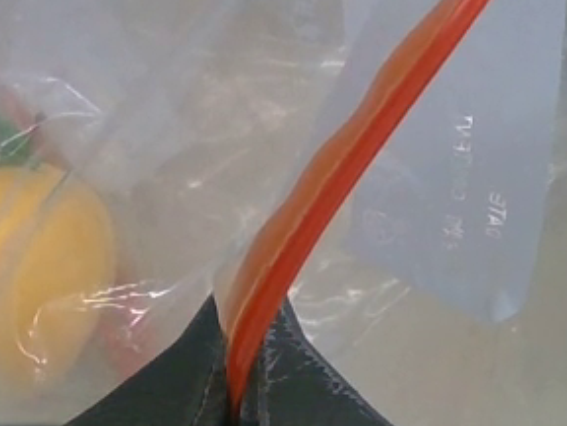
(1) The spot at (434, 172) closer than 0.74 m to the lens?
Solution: yes
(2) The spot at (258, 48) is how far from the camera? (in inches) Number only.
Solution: 13
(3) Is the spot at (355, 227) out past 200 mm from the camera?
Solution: yes
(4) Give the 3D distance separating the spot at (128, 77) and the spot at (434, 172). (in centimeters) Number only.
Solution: 14
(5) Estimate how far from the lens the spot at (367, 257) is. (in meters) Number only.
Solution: 0.34
